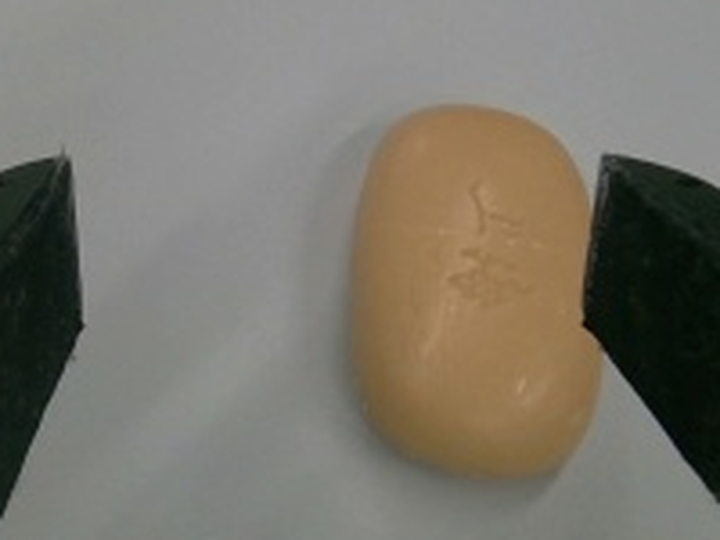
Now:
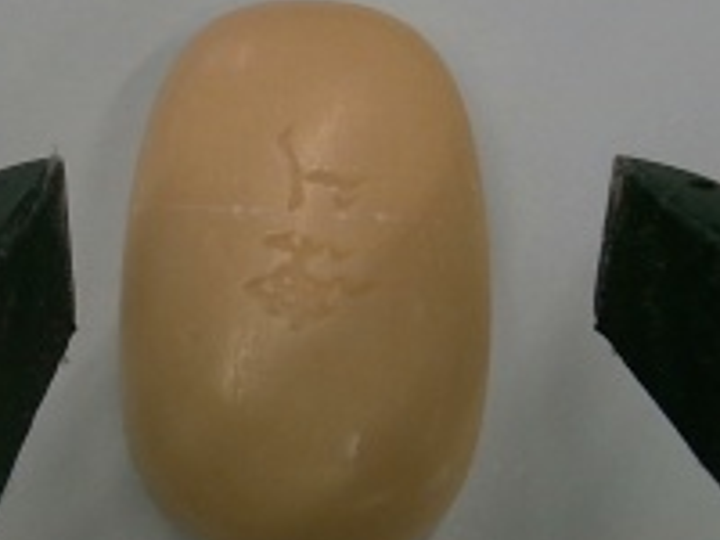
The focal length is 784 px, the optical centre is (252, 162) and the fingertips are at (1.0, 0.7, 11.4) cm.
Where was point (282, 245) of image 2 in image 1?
[473, 256]
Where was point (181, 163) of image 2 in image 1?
[400, 199]
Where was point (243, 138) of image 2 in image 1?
[443, 185]
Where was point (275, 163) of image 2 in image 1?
[467, 204]
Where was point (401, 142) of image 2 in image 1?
[548, 198]
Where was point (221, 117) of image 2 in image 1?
[427, 170]
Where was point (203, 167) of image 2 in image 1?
[416, 201]
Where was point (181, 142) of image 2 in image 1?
[399, 185]
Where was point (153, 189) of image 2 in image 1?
[376, 215]
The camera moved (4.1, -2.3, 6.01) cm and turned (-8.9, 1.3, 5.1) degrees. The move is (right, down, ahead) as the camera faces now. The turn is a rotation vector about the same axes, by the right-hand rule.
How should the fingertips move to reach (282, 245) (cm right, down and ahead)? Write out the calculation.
In image 1: (473, 256)
Lens distortion: small
Corrected for the turn = (473, 256) rotated by (8.9, -1.3, -5.1) degrees = (455, 115)
Shift in x = 455 - 282 = 173 px
Pixels from centre = 455 - 252 = 203 px
Depth = (focal length * move right - pixels from centre * move ahead) / shift = (784 * 4.1 - 203 * 6.01) / 173 = (3214.4 - 1220.03) / 173 = 1994.37 / 173 = 11.5 cm
Right of the camera = (x - centre x) * depth / focal length = (282 - 252) * 11.5 / 784 = 0.4 cm
Down from the camera = (y - centre y) * depth / focal length = (245 - 162) * 11.5 / 784 = 1.2 cm
Offset = (right, down, depth) - fingertips = (0.4, 1.2, 11.5) - (1.0, 0.7, 11.4) = (-0.6, 0.5, 0.1) cm
Between the fingers? yes
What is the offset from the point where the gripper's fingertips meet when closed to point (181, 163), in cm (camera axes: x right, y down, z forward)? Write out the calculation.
In image 1: (400, 199)
Lens distortion: small
Corrected for the turn = (400, 199) rotated by (8.9, -1.3, -5.1) degrees = (380, 65)
Shift in x = 380 - 181 = 199 px
Pixels from centre = 380 - 252 = 128 px
Depth = (focal length * move right - pixels from centre * move ahead) / shift = (784 * 4.1 - 128 * 6.01) / 199 = (3214.4 - 769.28) / 199 = 2445.12 / 199 = 12.3 cm
Right of the camera = (x - centre x) * depth / focal length = (181 - 252) * 12.3 / 784 = -1.1 cm
Down from the camera = (y - centre y) * depth / focal length = (163 - 162) * 12.3 / 784 = 0.0 cm
Offset = (right, down, depth) - fingertips = (-1.1, 0.0, 12.3) - (1.0, 0.7, 11.4) = (-2.1, -0.7, 0.9) cm
Between the fingers? maybe
